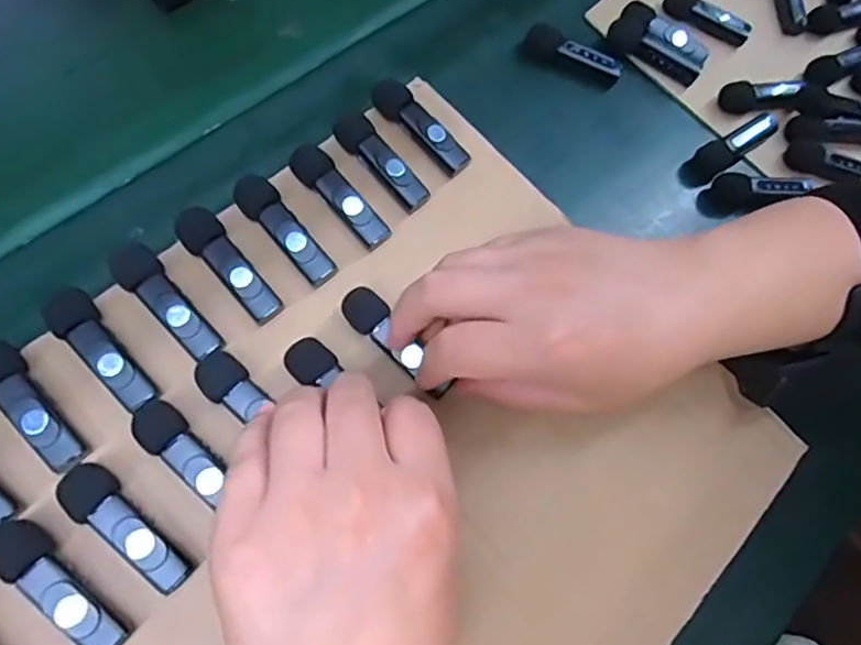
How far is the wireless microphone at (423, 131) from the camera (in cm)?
34.5
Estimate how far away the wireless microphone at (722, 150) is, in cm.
40.8
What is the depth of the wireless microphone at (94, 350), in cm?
27.8
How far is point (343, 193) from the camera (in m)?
0.318
